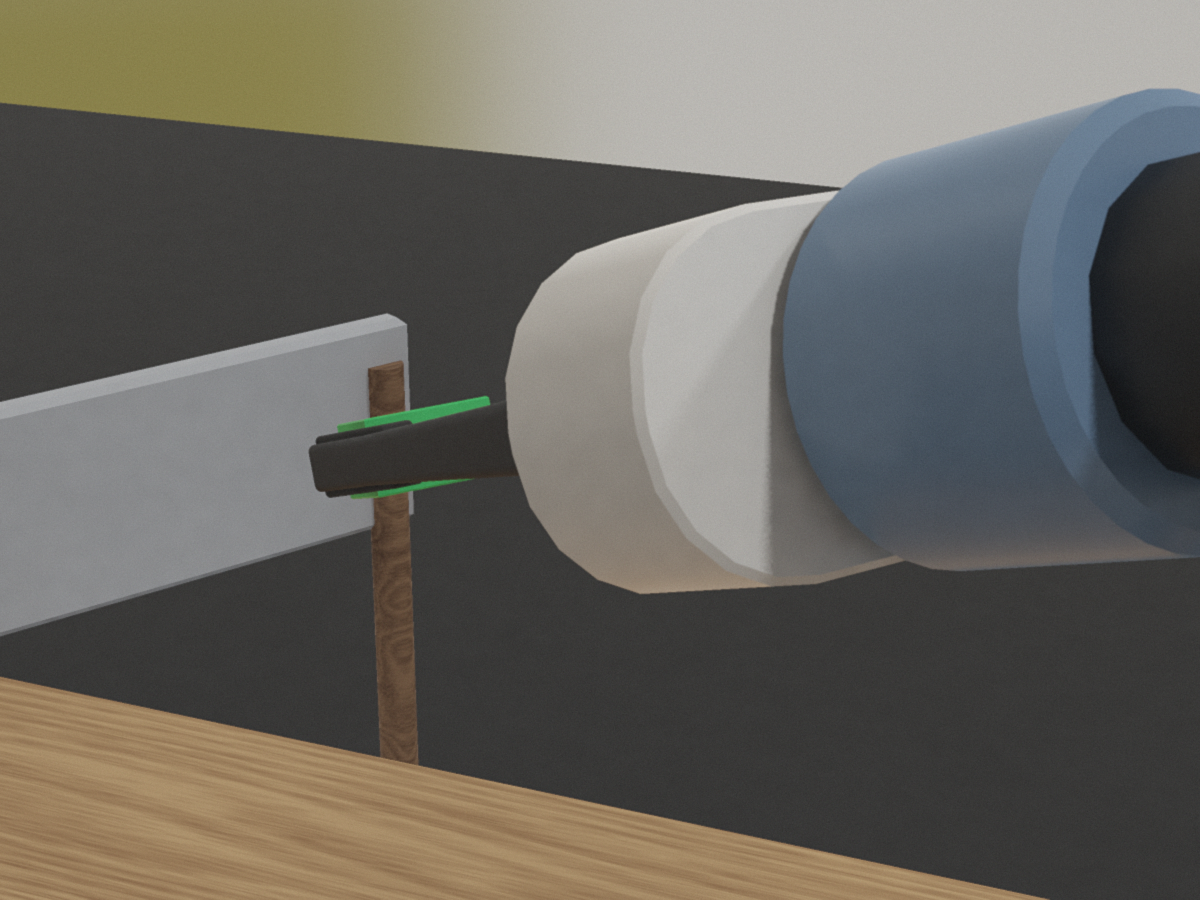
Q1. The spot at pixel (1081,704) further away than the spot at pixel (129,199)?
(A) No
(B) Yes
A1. (A)

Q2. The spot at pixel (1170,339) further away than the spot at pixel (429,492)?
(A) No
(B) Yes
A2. (A)

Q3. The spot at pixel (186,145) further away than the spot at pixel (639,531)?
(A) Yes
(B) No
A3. (A)

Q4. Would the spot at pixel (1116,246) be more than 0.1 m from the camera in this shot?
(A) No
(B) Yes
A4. (B)

